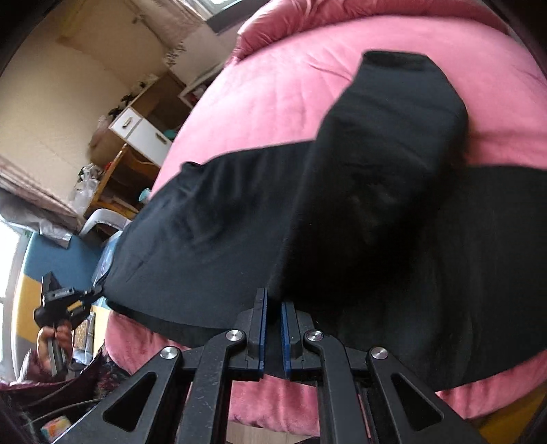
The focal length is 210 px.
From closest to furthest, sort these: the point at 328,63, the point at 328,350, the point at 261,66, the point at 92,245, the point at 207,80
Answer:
1. the point at 328,350
2. the point at 328,63
3. the point at 261,66
4. the point at 92,245
5. the point at 207,80

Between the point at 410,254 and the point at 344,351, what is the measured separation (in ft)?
0.35

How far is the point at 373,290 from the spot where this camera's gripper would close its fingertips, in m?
0.08

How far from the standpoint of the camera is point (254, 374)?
0.214 ft

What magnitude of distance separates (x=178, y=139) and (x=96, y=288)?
1.477 ft

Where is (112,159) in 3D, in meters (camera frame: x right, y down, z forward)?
(-1.242, -0.616, 1.226)

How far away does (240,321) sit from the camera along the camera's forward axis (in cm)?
9.2

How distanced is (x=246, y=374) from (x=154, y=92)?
228.6 cm

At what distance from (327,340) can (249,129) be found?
30.6 centimetres

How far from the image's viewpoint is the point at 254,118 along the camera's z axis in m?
0.31

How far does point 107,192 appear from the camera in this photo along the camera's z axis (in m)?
1.16

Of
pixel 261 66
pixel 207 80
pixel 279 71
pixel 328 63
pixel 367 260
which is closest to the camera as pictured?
pixel 367 260

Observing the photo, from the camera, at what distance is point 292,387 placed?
12.4cm

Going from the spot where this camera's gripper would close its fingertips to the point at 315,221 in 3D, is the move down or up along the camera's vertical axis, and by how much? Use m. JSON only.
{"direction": "up", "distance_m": 0.046}

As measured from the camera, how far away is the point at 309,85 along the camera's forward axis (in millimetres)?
277

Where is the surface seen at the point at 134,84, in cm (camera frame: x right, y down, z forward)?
(-143.3, -161.4, 139.9)

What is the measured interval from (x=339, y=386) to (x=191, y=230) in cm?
23.8

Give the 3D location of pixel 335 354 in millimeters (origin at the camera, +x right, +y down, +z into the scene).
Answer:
(25, 44, 67)

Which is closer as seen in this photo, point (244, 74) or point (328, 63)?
point (328, 63)

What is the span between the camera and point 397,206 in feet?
0.43

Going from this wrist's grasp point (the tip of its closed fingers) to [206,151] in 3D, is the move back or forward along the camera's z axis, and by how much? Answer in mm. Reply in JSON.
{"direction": "forward", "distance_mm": 214}

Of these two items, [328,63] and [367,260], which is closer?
[367,260]

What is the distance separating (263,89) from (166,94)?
1.93 meters

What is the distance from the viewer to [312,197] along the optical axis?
0.12 m

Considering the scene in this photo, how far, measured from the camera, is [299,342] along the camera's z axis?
74 mm

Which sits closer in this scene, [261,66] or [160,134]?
[261,66]

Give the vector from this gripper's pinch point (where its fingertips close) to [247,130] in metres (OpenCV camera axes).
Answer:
(-0.037, -0.204, 0.168)
